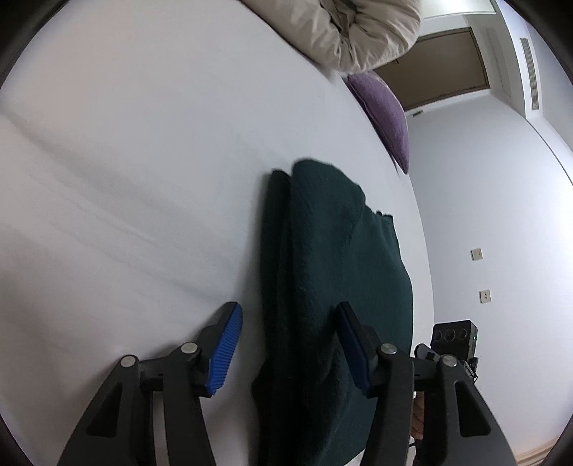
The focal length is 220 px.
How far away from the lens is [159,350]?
0.072 m

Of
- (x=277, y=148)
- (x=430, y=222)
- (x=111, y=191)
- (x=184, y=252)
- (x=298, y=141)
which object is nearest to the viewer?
(x=111, y=191)

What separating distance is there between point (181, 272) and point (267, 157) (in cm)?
10.6

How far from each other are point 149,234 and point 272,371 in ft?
0.326

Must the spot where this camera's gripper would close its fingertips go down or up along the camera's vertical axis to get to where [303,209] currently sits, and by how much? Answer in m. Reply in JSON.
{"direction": "up", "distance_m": 0.058}

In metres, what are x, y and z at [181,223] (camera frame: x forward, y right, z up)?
(0.094, -0.049, 0.011)

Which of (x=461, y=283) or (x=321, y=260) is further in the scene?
(x=461, y=283)

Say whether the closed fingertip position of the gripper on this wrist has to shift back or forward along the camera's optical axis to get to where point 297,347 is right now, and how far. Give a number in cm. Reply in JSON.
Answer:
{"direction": "back", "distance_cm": 2.3}

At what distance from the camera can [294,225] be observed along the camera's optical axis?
0.426ft

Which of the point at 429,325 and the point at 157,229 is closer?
the point at 157,229

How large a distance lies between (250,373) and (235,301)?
4.1cm

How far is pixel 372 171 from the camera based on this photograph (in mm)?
414

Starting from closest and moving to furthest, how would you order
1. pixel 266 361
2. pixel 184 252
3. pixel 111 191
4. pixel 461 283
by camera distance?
pixel 111 191, pixel 184 252, pixel 266 361, pixel 461 283

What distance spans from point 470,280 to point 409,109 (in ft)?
6.929

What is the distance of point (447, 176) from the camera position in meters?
1.522

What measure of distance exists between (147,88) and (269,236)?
12.4 cm

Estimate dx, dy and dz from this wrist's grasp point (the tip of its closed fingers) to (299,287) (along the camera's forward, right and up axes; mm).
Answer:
(-14, 7, 13)

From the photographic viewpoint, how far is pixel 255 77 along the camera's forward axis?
0.169 metres

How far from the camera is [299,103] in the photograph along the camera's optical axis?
0.748 feet

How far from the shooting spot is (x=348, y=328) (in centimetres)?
9.8

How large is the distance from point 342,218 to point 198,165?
104 mm

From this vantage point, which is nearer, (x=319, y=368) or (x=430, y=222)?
(x=319, y=368)

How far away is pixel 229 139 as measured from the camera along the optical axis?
0.129m

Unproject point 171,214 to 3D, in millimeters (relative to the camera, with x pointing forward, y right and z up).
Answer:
(91, -53, 15)

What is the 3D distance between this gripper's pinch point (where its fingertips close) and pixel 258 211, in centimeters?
6.0

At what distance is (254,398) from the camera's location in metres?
0.100

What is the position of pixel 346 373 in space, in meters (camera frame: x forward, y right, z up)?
(0.109, 0.035, -0.073)
